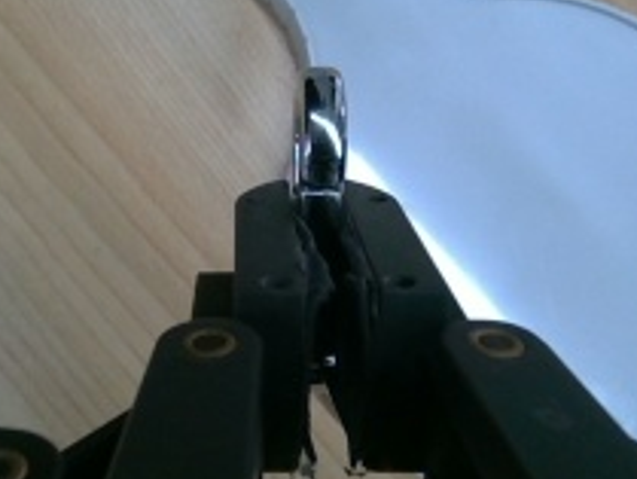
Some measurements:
| the point at (565, 321) depth from viewpoint (mm) | 226 |
| farther item, the point at (315, 126) vs the point at (205, 117) | point at (205, 117) |
| camera-to-point at (592, 251) distance (mm) | 229 |
| deeper object, the point at (144, 334) vs the point at (269, 327) | point at (144, 334) |
| the point at (592, 251)–the point at (565, 321) distance (mm) | 25 |
| depth at the point at (251, 331) (mm) | 76 |
| Euclidean the point at (251, 331)–the point at (269, 327) (mm) | 5 |
